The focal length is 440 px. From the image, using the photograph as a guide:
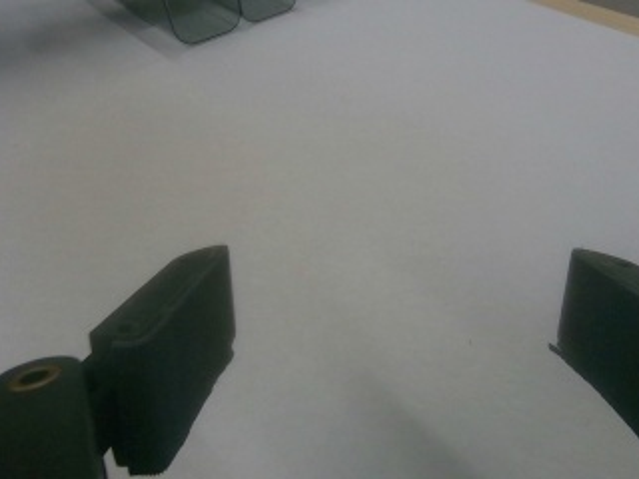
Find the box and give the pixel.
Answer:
[202,18]

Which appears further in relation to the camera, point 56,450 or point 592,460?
point 592,460

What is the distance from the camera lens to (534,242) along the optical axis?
0.205 meters

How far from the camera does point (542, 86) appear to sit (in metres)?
0.290

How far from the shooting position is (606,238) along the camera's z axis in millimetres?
204

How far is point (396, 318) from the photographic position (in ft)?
0.608

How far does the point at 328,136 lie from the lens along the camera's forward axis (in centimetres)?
26.7

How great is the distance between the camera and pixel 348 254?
209 mm

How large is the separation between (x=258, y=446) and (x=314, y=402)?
0.081ft

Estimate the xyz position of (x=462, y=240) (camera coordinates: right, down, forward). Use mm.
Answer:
(71, 0, 210)

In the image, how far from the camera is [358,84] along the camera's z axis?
0.989 ft

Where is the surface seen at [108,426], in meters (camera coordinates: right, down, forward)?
(-0.031, 0.028, 0.067)

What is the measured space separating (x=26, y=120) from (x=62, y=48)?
94 millimetres

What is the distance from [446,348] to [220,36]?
0.306 meters

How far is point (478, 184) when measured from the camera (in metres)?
0.233

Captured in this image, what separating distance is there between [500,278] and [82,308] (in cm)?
18.8

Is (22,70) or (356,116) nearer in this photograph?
(356,116)
